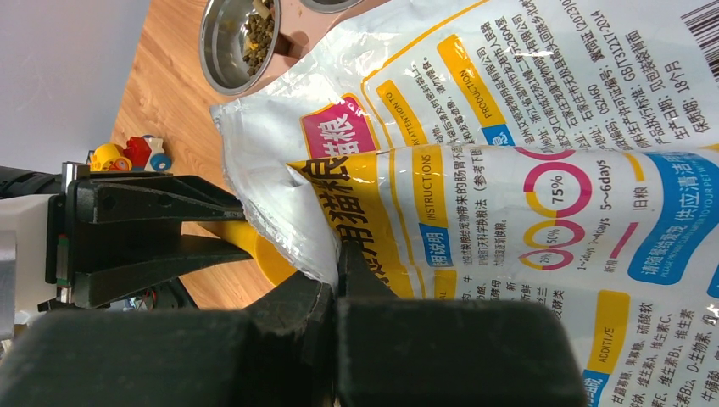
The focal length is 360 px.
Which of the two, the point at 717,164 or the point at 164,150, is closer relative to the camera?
the point at 717,164

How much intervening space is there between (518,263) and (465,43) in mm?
89

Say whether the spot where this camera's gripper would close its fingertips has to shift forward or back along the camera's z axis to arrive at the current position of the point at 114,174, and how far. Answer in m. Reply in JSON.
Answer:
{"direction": "forward", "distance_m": 0.089}

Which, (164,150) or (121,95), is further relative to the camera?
(121,95)

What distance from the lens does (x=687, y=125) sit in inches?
4.91

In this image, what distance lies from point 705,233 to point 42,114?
2.763 ft

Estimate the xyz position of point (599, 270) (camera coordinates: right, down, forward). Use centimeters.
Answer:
(9.3, 2.6, 13.8)

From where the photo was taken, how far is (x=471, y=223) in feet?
0.430

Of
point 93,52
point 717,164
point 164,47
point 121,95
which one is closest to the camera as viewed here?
point 717,164

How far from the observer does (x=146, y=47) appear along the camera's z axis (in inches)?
23.37

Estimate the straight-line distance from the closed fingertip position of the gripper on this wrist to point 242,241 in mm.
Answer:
128

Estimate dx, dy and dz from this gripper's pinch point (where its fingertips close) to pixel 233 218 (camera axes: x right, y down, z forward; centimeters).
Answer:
(-8.0, -0.6, 10.7)

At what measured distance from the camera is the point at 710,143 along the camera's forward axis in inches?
4.80

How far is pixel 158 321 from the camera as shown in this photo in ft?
0.109

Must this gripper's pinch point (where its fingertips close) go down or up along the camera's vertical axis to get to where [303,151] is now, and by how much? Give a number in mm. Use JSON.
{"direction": "up", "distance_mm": 38}

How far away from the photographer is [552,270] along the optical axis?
14.4 centimetres

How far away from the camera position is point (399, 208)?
0.431ft

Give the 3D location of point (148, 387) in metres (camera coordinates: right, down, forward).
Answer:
(-0.017, 0.015, 0.030)

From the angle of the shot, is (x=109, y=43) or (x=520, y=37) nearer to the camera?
(x=520, y=37)

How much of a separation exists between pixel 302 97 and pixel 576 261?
130 millimetres

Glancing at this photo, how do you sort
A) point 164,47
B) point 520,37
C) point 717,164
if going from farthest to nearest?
point 164,47 → point 520,37 → point 717,164

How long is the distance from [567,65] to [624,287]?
0.087 meters

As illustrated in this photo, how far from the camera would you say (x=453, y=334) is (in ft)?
0.105

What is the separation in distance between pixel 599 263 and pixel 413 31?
0.115m

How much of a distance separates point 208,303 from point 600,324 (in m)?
0.485

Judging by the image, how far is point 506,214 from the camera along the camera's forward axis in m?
0.126

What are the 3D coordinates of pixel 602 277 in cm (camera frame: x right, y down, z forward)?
(9.6, 3.0, 14.0)
